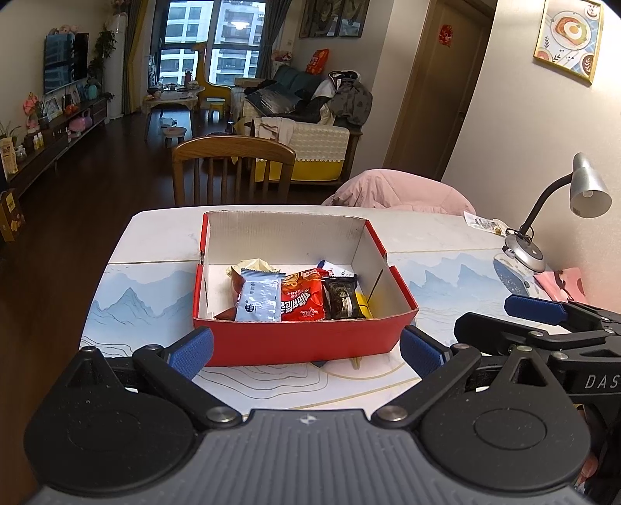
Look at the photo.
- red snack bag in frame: true
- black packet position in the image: x=343, y=297
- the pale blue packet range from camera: 36.9 cm
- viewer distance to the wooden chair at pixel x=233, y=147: 96.1 cm
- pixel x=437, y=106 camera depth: 212.5 cm
